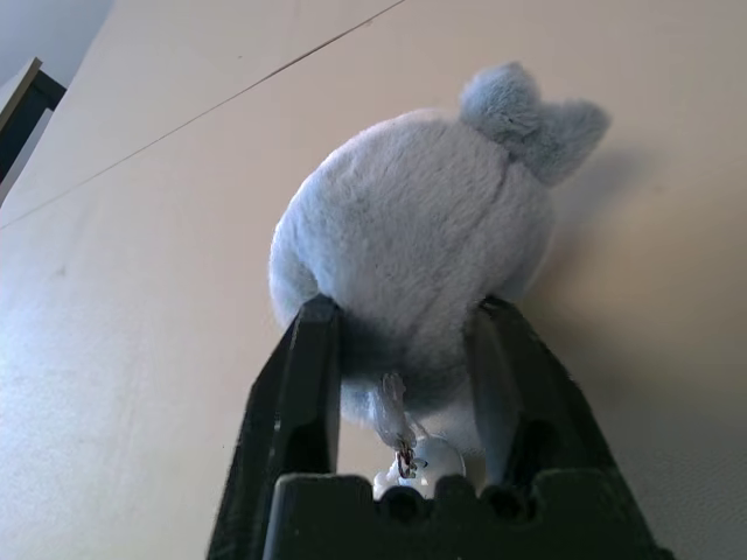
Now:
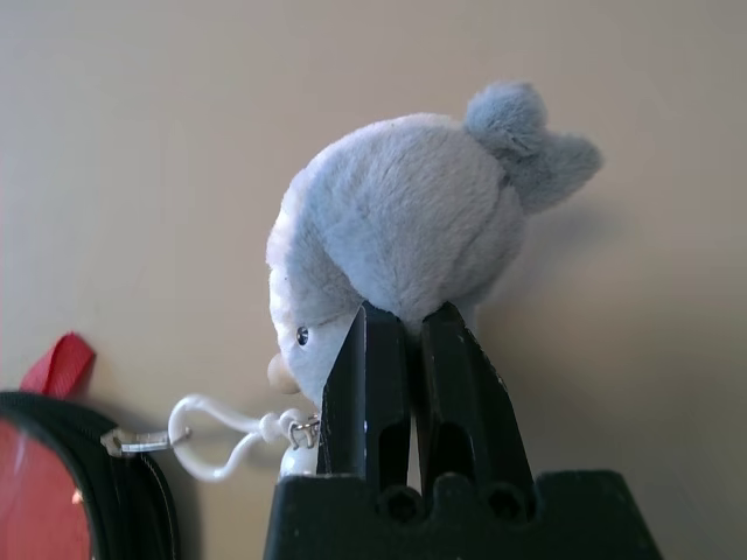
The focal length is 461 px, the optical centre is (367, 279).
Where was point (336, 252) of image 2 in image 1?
moved
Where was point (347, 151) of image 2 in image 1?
moved
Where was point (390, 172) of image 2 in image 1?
moved
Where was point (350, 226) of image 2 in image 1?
moved
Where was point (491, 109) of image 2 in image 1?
moved
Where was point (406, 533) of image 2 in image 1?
on the gripper
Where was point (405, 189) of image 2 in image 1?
moved
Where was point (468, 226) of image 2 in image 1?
moved
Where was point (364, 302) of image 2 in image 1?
moved
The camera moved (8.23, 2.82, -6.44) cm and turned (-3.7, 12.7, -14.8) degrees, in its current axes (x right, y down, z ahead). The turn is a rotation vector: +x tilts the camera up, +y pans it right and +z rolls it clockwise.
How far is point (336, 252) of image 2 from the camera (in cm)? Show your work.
Same point in image 1: it moved, so can't triangulate
Depth ≈ 11.4 cm
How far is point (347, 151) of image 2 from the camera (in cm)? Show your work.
Same point in image 1: it moved, so can't triangulate
Depth ≈ 11.5 cm
